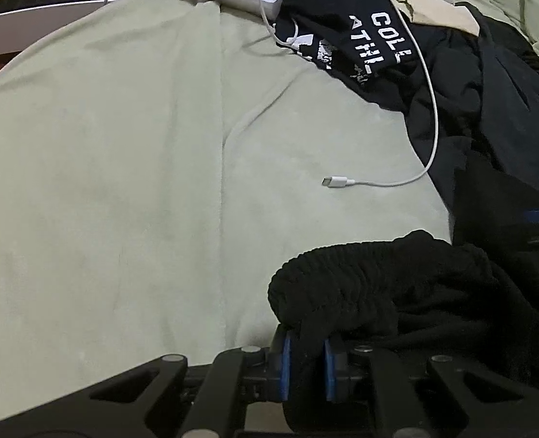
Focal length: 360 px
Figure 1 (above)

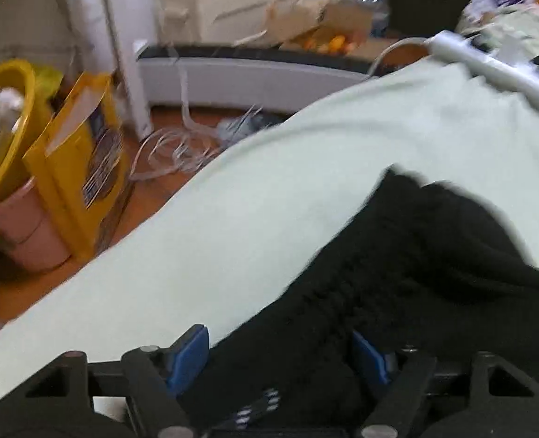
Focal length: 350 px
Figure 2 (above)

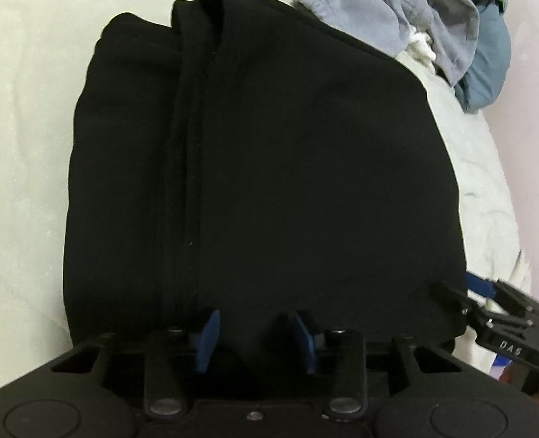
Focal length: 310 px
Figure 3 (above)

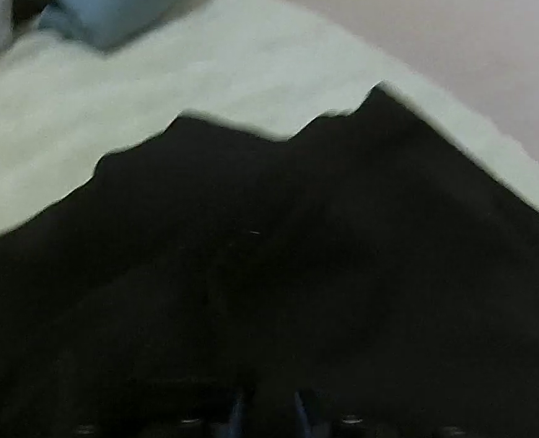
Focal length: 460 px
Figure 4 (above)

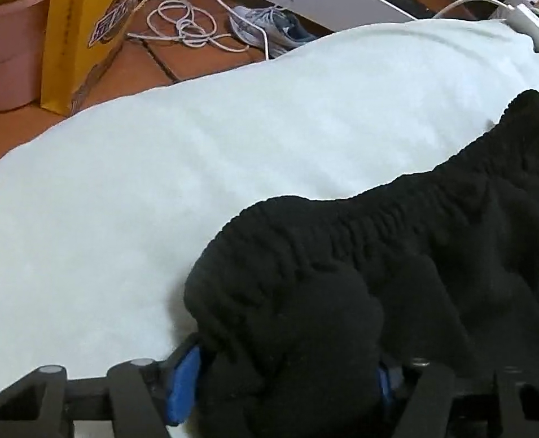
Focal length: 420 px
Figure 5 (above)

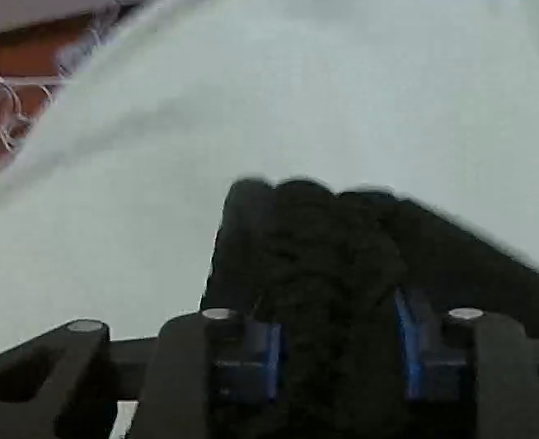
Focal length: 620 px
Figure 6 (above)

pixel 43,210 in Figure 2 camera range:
62 centimetres.
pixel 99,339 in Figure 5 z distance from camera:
15 centimetres.
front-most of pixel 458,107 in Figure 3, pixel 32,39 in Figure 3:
Pixel 32,39 in Figure 3.
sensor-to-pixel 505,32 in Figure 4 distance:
43 centimetres.
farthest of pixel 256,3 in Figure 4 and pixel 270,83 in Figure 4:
Pixel 256,3 in Figure 4.
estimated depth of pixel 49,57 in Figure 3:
15 centimetres.
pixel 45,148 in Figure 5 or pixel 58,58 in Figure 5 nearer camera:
Pixel 45,148 in Figure 5.
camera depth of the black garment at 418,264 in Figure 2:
16 centimetres.
